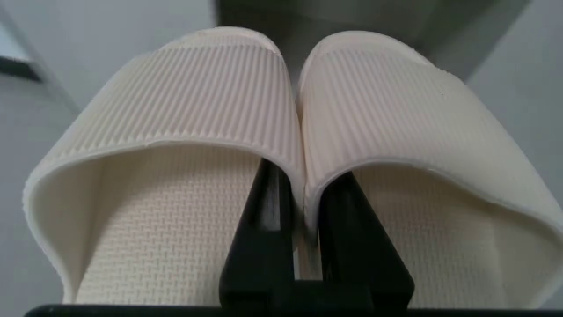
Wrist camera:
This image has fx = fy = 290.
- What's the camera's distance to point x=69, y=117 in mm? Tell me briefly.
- Roughly 314 mm.
